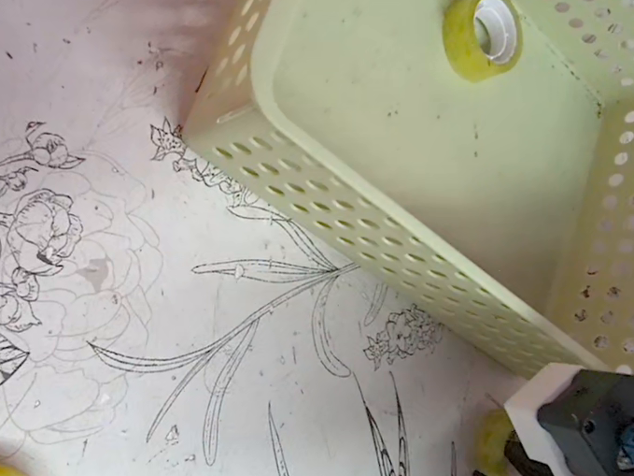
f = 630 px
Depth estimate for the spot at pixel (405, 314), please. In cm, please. Close to 34.5 cm.
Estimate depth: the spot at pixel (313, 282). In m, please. 0.312 m.
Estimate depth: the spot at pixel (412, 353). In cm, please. 34.9 cm.
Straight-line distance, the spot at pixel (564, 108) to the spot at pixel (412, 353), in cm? That's roughly 19.3 cm.
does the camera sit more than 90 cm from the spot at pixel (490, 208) Nope.
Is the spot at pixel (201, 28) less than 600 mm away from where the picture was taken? Yep.
